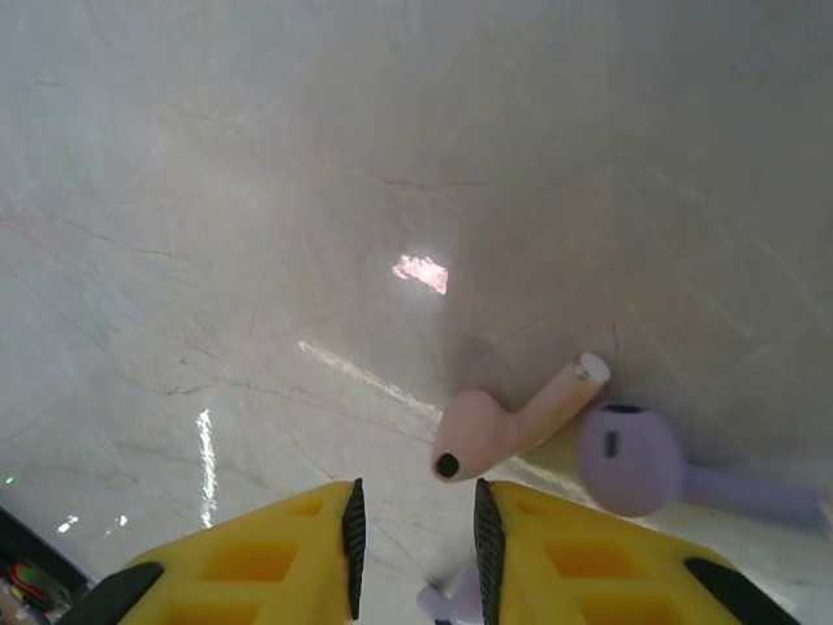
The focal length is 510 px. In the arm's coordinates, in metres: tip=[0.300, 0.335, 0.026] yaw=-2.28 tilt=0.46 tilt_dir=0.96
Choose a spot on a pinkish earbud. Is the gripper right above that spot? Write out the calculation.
Pinkish earbud: pixel (478, 435)
Where the gripper would land: (448, 457)
Gap right in the image ≈ 0.010 m
Gap up in the image ≈ 0.019 m
Image right, in the arm's axes = (cos(yaw), sin(yaw)) = (cos(-2.28), sin(-2.28)) = (-0.651, -0.759)
Image up, in the arm's axes = (-sin(yaw), cos(yaw)) = (0.759, -0.651)
Move = gap right × image right + gap up × image up = 0.010 × (-0.651, -0.759) + 0.019 × (0.759, -0.651) = (0.008, -0.020) m
New position = tip + move = (0.300, 0.335) + (0.008, -0.020) = (0.308, 0.315) m
Distance to move = √(0.008² + (-0.020)²) = 0.022 m
Lined up (within 0.02 m)? 0.022 ≥ 0.02, so no
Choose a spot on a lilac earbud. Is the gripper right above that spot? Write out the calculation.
Lilac earbud: pixel (634, 469)
Where the gripper would land: (448, 457)
Gap right in the image ≈ 0.033 m
Gap up in the image ≈ 0.018 m, ignoring height (the point only appears below the landing spot because of the viewpoint)
Image right, in the arm's axes = (cos(yaw), sin(yaw)) = (cos(-2.28), sin(-2.28)) = (-0.651, -0.759)
Image up, in the arm's axes = (-sin(yaw), cos(yaw)) = (0.759, -0.651)
Move = gap right × image right + gap up × image up = 0.033 × (-0.651, -0.759) + 0.018 × (0.759, -0.651) = (-0.008, -0.037) m
New position = tip + move = (0.300, 0.335) + (-0.008, -0.037) = (0.292, 0.298) m
Distance to move = √((-0.008)² + (-0.037)²) = 0.038 m
Lined up (within 0.02 m)? 0.038 ≥ 0.02, so no
